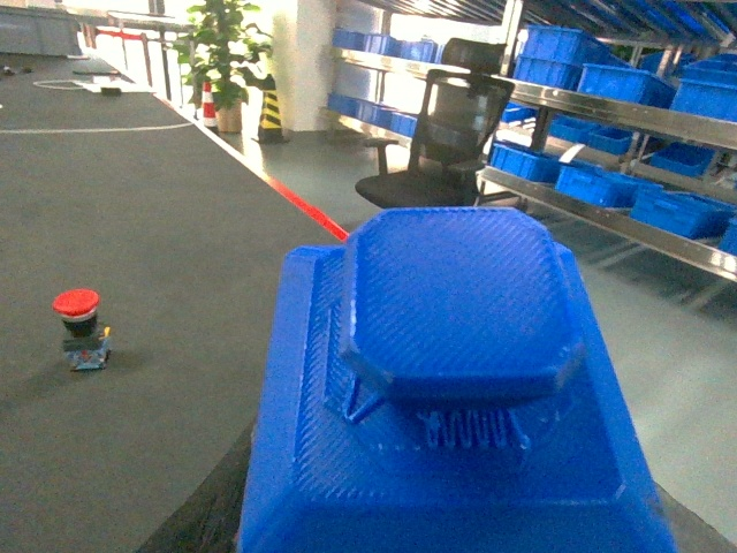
(1) Need depth of the point at [43, 181] from the camera. Measure in inches.
Solution: 36.4 in
(2) Checking: how far is the point at [321, 295] from my camera right now? Measure in inches.
Solution: 2.9 in
(3) How far is the point at [199, 259] from me, looking through this camera? Measure in inches.
Solution: 28.0 in
(4) Would you say the point at [191, 446] or the point at [189, 127] is farther from the camera?
Solution: the point at [189, 127]
(5) So how far is the point at [321, 295] from the point at [351, 383]? Measure in inches.
Solution: 0.6 in
(6) Camera-to-point at [351, 383] range? Measure in inches.
Solution: 2.6 in
